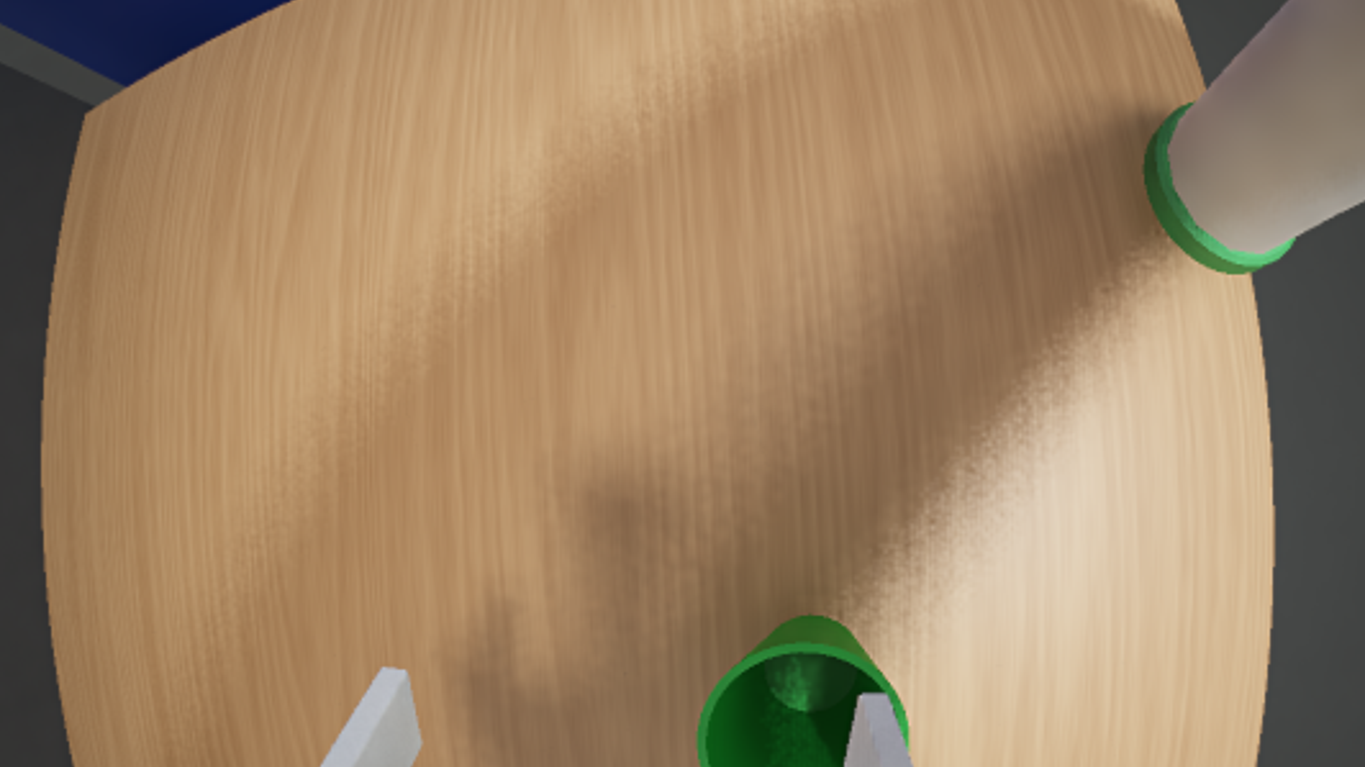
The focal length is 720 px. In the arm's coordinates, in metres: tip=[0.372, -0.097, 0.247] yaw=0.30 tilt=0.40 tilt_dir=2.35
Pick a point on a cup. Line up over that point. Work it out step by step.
Cup: pixel (791, 729)
Where the gripper would land: (735, 599)
Error right in the picture ≈ 0.030 m
Error up in the picture ≈ -0.051 m
Picture right, in the arm's axes = (cos(yaw), sin(yaw)) = (cos(0.30), sin(0.30)) = (0.955, 0.296)
Picture up, in the arm's axes = (-sin(yaw), cos(yaw)) = (-0.296, 0.955)
Move = error right · picture right + error up · picture up = 0.030 · (0.955, 0.296) + (-0.051) · (-0.296, 0.955) = (0.044, -0.040) m
Goal = tip + move = (0.372, -0.097) + (0.044, -0.040) = (0.416, -0.137) m
Distance to move = √(0.044² + (-0.040)²) = 0.059 m
Lined up already (within 0.02 m)? 0.059 ≥ 0.02, so no
